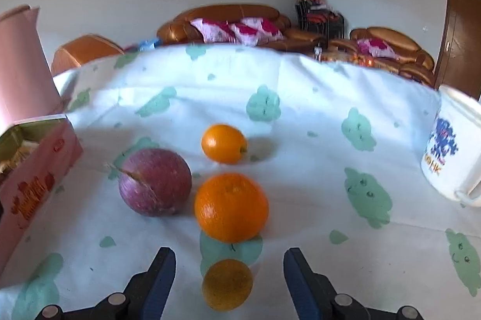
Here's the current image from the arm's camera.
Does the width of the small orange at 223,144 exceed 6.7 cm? Nope
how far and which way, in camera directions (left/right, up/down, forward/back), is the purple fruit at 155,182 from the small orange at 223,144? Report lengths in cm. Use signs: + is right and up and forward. (-4.0, -3.4, -5.6)
